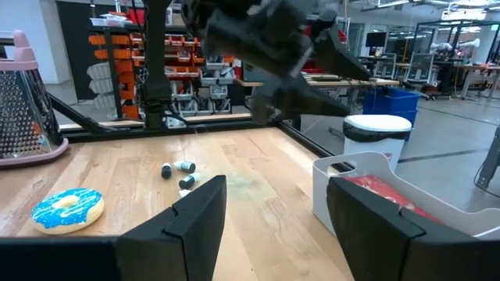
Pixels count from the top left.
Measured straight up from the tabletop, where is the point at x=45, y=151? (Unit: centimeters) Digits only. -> 2.5
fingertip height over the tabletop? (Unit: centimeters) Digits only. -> 18.8
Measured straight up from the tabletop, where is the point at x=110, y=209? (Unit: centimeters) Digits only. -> 0.0
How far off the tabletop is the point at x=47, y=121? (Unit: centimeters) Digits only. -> 8.1
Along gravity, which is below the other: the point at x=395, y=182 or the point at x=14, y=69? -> point at x=395, y=182
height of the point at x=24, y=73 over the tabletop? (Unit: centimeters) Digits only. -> 18.0
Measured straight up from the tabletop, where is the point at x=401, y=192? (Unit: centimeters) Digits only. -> 4.5
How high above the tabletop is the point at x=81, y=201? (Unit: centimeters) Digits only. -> 3.1
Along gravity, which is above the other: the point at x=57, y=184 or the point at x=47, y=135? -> point at x=47, y=135
